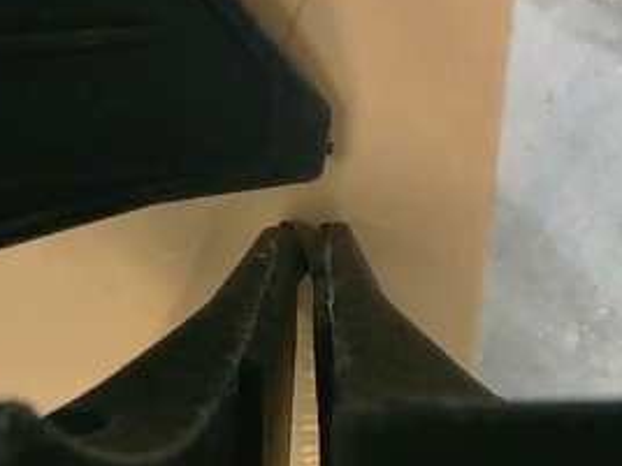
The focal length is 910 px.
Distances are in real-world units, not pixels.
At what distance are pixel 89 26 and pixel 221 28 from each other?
0.060ft

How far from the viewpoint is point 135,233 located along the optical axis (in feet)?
0.521

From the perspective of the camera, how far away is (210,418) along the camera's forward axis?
73 mm

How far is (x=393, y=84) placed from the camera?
0.463ft

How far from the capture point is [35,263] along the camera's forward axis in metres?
0.164

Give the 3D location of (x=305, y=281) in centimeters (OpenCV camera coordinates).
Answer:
(-0.1, 0.6, 11.7)

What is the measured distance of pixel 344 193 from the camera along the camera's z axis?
0.491 feet

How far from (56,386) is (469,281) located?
79 millimetres

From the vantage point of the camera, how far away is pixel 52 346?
0.562ft

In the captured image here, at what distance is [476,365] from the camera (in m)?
0.160

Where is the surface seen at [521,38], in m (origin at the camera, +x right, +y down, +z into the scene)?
(0.032, -0.030, 0.136)

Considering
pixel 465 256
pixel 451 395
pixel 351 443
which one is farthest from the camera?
pixel 465 256

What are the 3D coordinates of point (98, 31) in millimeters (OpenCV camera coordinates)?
(-25, -24, 108)

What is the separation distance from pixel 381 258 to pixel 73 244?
54 millimetres

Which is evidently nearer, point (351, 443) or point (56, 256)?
point (351, 443)

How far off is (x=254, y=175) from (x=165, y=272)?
3.7cm

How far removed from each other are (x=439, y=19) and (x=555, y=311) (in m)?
0.053

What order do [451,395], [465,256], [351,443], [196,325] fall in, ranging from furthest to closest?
[465,256], [196,325], [451,395], [351,443]

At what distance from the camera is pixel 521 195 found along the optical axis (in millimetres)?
146

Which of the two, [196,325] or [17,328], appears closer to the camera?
[196,325]

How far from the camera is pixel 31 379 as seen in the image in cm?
17.5

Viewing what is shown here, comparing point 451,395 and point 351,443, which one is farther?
point 451,395
